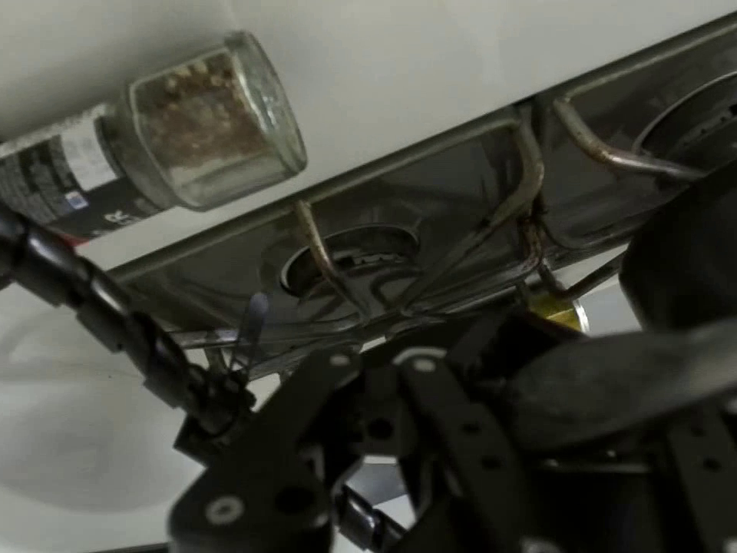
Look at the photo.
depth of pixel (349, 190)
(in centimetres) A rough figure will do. 25 cm
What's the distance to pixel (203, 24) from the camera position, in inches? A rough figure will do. 6 in
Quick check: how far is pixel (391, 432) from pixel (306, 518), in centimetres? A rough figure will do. 3 cm
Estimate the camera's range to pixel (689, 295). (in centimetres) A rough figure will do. 27 cm
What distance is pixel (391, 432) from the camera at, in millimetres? 107 mm
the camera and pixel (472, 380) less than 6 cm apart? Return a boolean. false
